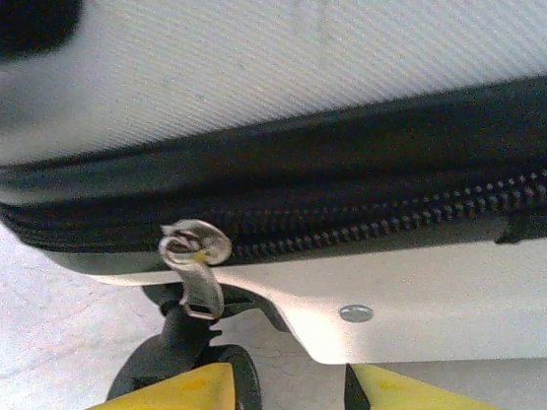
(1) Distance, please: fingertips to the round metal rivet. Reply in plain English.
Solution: The straight-line distance between the gripper tips and the round metal rivet is 35 millimeters.
